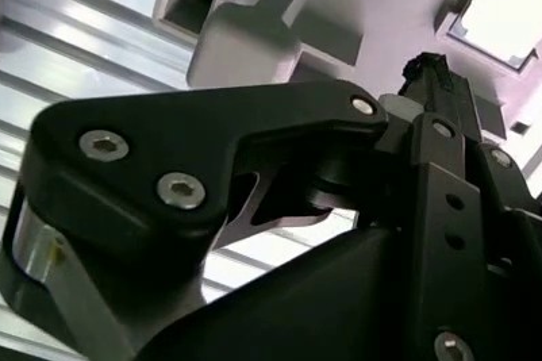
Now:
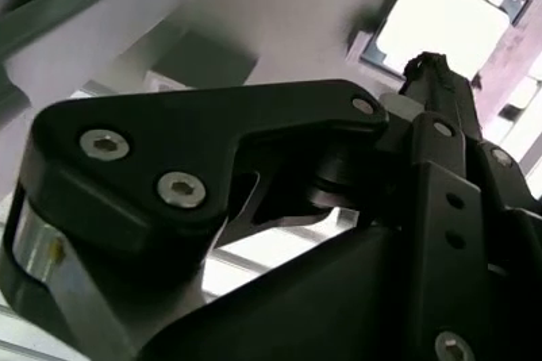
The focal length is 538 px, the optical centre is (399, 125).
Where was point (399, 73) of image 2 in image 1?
[476, 45]
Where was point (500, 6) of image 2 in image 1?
out of view
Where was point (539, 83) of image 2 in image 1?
out of view
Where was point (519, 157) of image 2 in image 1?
out of view
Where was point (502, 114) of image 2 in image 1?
out of view
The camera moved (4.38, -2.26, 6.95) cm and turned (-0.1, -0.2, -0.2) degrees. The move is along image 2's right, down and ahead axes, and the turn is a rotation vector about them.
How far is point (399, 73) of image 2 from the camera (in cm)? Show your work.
In image 1: (476, 45)
Lens distortion: small
With the camera's turn undone = (476, 45) rotated by (0.1, 0.2, 0.2) degrees = (478, 44)
Shift in x = 478 - 399 = 79 px
Pixels from centre = 478 - 399 = 79 px
Depth = (focal length · move right - pixels from centre · move ahead) / shift = (538 · 4.38 - 79 · 6.95) / 79 = (2356.44 - 549.05) / 79 = 1807.39 / 79 = 22.9 cm
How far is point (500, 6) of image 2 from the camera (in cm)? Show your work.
In image 1: out of view, so can't triangulate
Depth ≈ 21.1 cm
